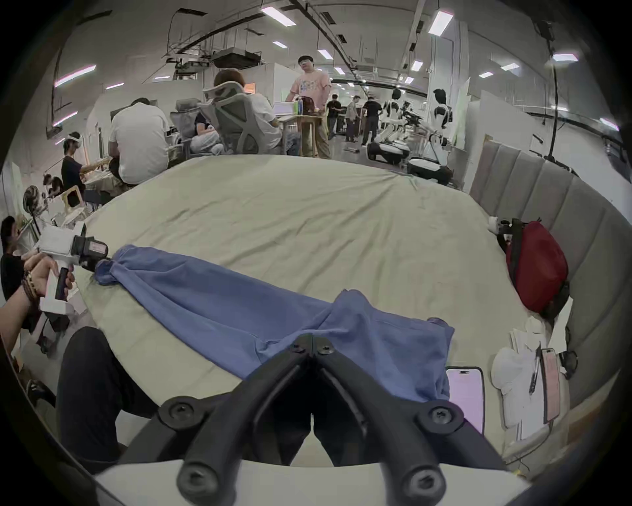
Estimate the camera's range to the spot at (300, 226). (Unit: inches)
16.6 in.
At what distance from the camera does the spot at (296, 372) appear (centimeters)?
7.3 cm.
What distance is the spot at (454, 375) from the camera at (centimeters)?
16.9 cm.
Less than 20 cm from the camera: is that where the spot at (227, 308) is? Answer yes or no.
No.
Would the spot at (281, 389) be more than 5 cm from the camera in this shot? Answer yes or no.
Yes.
